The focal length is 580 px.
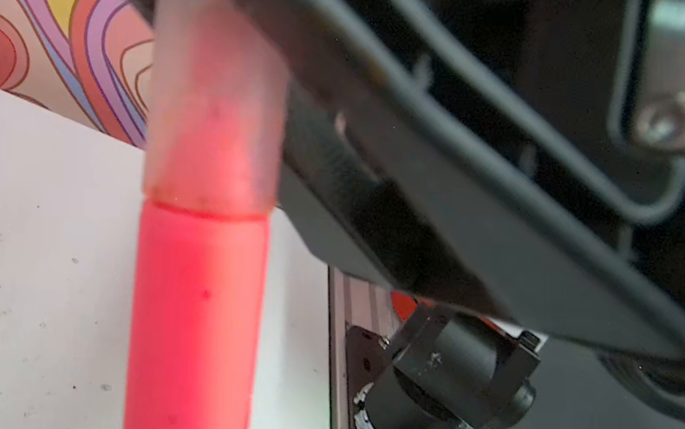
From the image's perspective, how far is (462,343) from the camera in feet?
1.45

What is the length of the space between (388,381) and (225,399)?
0.42 metres

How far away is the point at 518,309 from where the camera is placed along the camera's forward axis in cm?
8.9

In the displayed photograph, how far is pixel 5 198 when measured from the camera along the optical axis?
49.8cm

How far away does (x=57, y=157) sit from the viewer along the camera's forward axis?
57.8cm

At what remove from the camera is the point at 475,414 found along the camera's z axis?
17.39 inches

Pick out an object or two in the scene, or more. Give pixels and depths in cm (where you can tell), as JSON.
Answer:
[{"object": "stubby translucent pale-pink pen cap", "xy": [208, 95]}, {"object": "slim pink-red plastic pen", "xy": [186, 386], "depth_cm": 6.5}]

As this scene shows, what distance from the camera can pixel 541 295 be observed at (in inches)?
3.36

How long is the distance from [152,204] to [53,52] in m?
0.71

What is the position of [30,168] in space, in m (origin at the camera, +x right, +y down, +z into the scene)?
(-0.321, -0.044, 0.545)

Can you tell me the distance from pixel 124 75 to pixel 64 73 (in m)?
0.08

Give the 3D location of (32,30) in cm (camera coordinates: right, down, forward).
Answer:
(-38.0, -21.5, 64.2)

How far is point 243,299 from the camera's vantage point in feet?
0.22

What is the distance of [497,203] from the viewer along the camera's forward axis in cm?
7.3
